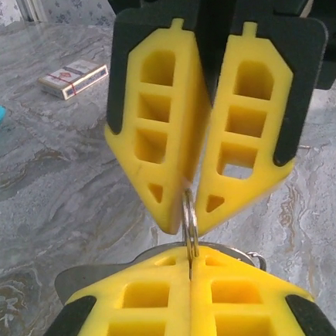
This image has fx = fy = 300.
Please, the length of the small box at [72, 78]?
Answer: 9.7 centimetres end to end.
